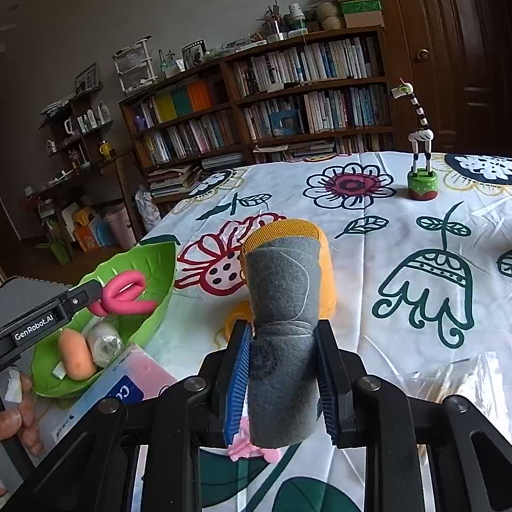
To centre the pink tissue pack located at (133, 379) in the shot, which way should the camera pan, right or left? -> left
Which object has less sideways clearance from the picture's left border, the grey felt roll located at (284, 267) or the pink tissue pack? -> the pink tissue pack
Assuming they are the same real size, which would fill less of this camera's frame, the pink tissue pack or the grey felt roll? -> the pink tissue pack
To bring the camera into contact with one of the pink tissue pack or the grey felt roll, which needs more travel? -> the pink tissue pack
